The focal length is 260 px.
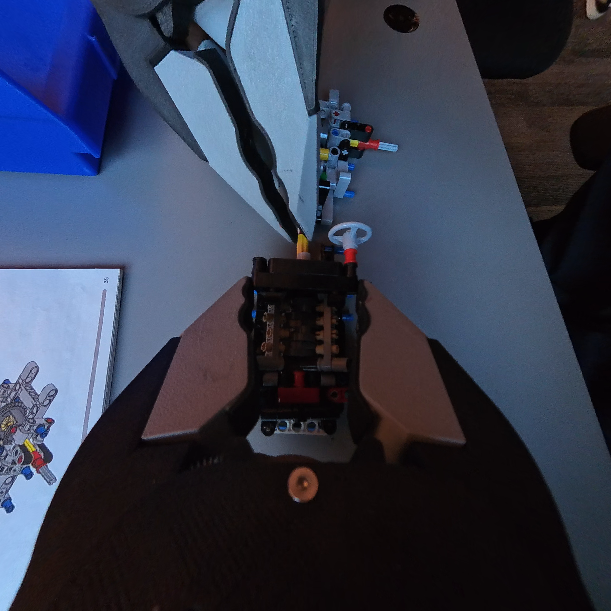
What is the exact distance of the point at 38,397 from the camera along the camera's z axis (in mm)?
145

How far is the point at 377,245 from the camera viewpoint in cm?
19.1

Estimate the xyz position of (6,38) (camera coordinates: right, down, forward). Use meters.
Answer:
(-0.227, -0.203, 0.194)

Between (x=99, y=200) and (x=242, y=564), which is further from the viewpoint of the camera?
(x=99, y=200)

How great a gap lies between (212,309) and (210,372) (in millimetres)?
35

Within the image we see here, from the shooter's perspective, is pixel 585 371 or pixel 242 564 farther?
pixel 585 371

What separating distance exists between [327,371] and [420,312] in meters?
0.088

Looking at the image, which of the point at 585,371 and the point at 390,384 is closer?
the point at 390,384

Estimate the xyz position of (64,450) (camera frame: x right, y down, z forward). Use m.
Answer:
(-0.132, 0.080, 0.141)

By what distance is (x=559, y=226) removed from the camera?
0.232m

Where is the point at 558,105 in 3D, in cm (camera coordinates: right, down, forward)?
(119.7, -94.4, 121.1)

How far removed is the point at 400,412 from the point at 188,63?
155 millimetres

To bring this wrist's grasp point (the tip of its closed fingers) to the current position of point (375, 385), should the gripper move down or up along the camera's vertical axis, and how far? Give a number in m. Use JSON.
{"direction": "down", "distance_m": 0.038}

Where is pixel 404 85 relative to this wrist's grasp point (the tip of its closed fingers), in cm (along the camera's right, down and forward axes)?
(8.7, -17.9, 7.4)

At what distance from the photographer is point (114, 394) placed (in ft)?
0.502

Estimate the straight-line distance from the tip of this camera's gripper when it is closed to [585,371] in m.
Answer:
0.225

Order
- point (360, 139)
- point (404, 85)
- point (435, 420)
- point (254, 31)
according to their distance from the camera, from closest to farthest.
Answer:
point (435, 420), point (254, 31), point (360, 139), point (404, 85)

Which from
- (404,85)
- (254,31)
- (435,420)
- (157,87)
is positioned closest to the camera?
(435,420)

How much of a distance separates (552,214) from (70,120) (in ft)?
4.980

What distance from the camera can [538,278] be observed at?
19.8 centimetres

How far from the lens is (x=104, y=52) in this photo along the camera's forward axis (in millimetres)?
154

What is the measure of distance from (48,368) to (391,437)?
0.190 metres

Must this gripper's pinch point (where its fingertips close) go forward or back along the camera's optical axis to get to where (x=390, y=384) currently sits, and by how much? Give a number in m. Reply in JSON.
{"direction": "back", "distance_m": 0.078}

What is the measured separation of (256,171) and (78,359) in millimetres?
150

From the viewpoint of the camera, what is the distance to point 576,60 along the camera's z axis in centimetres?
128.8

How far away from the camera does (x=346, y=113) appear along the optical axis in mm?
191

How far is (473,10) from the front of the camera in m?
0.599
